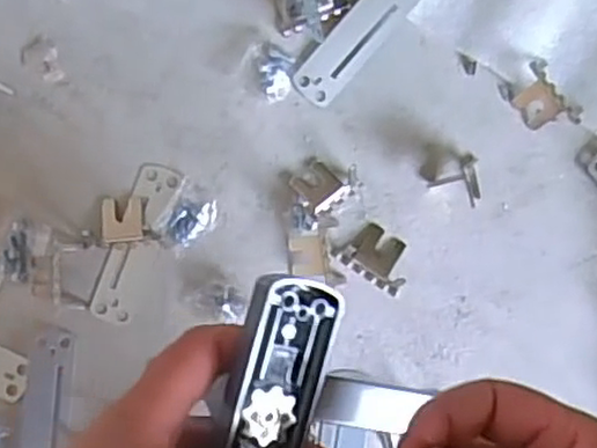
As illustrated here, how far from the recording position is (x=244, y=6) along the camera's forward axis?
0.467 meters

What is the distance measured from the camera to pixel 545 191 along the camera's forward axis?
473 mm

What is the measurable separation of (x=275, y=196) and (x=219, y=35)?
10.2 cm

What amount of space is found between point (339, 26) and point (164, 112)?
0.117m

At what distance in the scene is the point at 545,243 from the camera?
47.3cm

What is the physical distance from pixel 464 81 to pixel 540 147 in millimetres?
62

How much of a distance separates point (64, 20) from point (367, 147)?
0.197m

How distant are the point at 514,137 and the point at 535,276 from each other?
8.6 cm

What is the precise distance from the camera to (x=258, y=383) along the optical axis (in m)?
0.274

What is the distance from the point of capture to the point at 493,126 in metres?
0.473

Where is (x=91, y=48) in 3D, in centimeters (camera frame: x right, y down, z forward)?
(-12.4, -10.6, 46.8)

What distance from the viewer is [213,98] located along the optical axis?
466mm

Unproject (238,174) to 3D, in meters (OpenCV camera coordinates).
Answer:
(-0.036, -0.030, 0.467)

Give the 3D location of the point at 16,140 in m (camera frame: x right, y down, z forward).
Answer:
(-0.167, -0.049, 0.463)

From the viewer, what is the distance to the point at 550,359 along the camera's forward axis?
18.61 inches

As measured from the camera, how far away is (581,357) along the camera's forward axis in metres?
0.474

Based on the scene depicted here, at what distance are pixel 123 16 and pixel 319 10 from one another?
119 mm

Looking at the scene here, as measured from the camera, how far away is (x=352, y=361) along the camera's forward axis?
46.6cm
